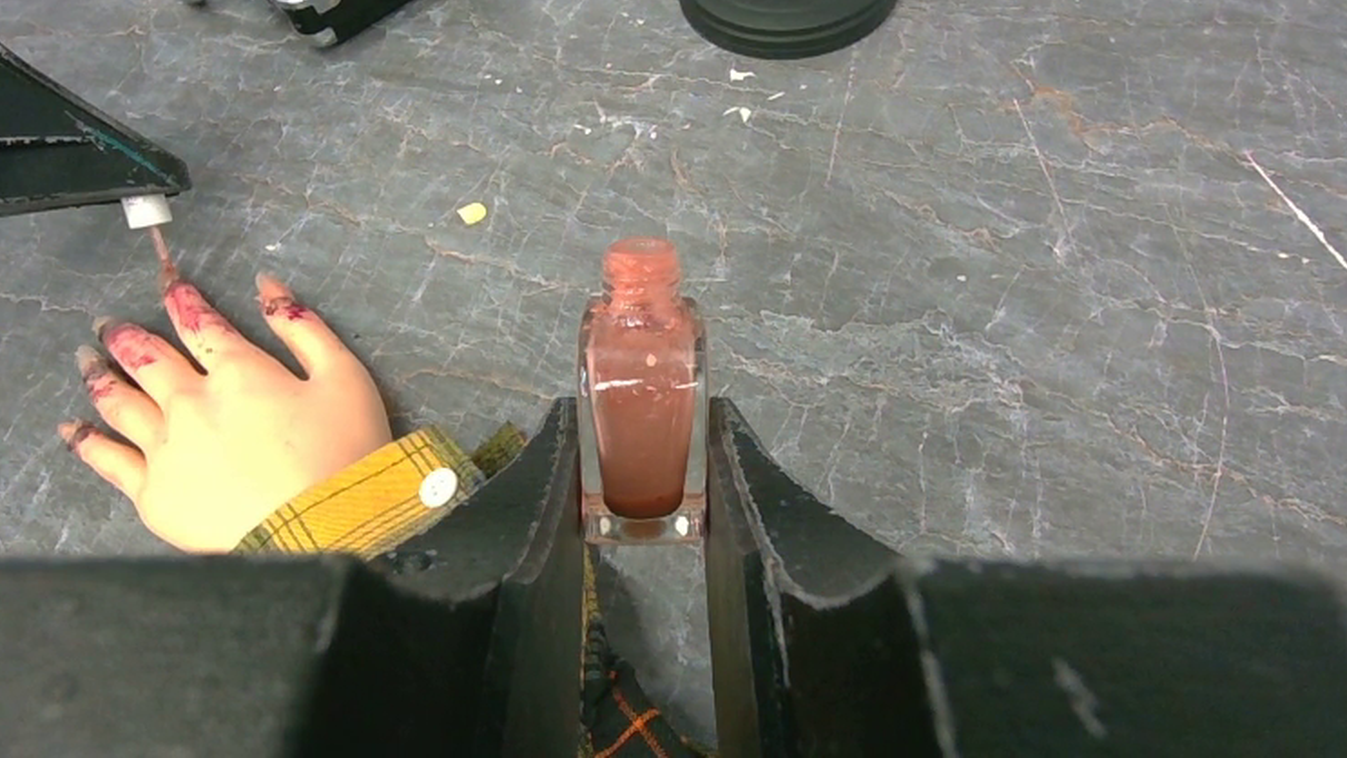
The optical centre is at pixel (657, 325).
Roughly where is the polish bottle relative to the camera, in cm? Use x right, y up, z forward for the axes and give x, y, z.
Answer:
(-0.2, -1.0, 11.8)
